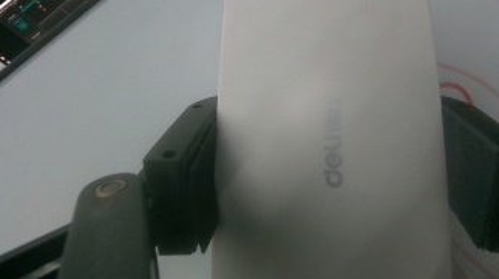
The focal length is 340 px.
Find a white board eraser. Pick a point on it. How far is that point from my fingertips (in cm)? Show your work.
Where the fingertips would meet: pixel (323, 121), depth ≈ 11.4 cm
White board eraser: pixel (329, 162), depth ≈ 8.2 cm
Ahead = object depth - fingertip depth = 8.2 - 11.4 = -3.2 cm
Right of the fingertips ≈ -0.1 cm
Down from the fingertips ≈ 0.8 cm
Straight-line distance = √(ahead² + right² + down²) = √((-3.2)² + (-0.1)² + 0.8²) = 3.3 cm
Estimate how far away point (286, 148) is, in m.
0.08
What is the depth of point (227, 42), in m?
0.09
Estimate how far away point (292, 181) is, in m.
0.08
